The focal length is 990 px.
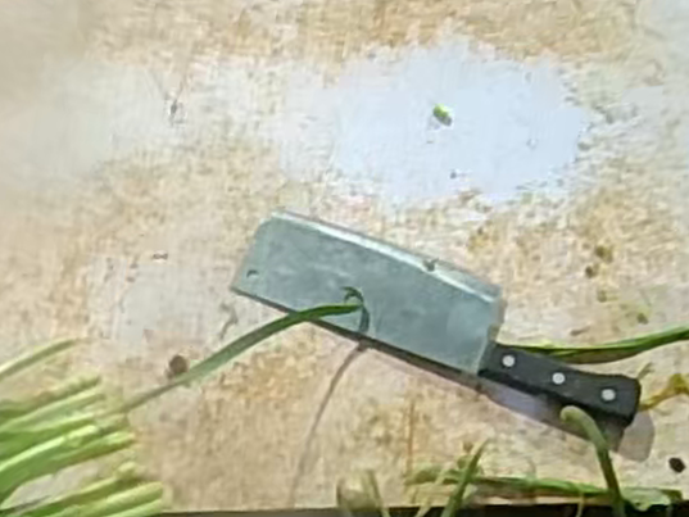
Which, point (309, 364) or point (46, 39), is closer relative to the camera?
point (309, 364)

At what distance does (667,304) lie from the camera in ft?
2.164

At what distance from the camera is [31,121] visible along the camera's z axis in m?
0.730

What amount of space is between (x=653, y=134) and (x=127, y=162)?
0.377 meters

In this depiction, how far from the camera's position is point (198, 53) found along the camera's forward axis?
75.1cm

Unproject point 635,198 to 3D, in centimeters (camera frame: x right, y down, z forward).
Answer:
(20.2, -4.2, 69.3)

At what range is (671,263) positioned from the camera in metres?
0.674

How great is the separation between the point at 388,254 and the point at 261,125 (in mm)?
139

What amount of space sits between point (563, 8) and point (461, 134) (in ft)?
0.450

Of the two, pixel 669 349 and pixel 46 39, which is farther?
pixel 46 39

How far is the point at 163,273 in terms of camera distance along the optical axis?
2.218 feet

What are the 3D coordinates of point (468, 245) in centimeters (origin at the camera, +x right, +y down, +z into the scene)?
(8.5, -0.9, 68.1)

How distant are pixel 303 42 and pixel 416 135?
117mm

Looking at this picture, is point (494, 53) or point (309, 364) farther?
point (494, 53)

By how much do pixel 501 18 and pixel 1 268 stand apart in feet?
1.341

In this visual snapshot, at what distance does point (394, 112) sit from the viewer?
28.46 inches

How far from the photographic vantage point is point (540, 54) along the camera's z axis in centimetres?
73.9

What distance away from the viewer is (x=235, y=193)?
70.1 cm

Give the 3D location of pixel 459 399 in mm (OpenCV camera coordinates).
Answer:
(74, 90, 638)

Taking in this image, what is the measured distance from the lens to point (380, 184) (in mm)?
700

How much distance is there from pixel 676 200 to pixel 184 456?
376 millimetres
